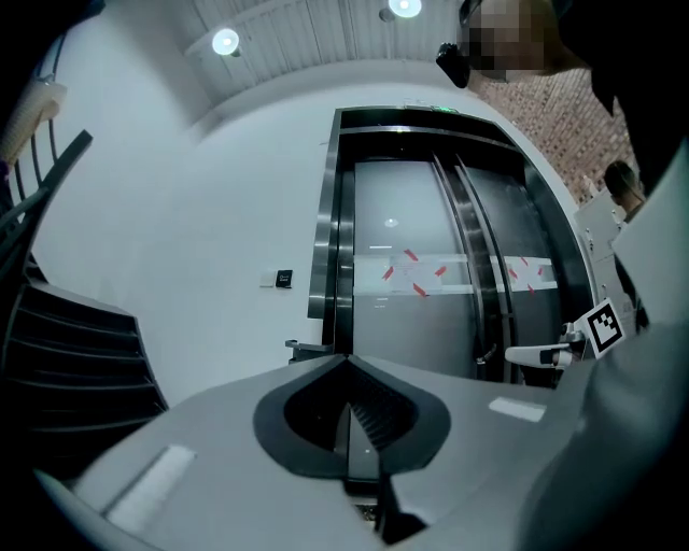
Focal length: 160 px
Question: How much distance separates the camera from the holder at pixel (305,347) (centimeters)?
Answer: 54.8 centimeters

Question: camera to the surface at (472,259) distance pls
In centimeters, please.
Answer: 78.7 centimeters

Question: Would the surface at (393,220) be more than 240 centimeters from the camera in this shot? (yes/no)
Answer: no

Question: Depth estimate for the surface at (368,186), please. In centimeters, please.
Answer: 114.7 centimeters

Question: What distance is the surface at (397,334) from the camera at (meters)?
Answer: 0.805 meters

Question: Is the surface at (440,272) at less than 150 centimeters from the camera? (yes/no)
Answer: yes

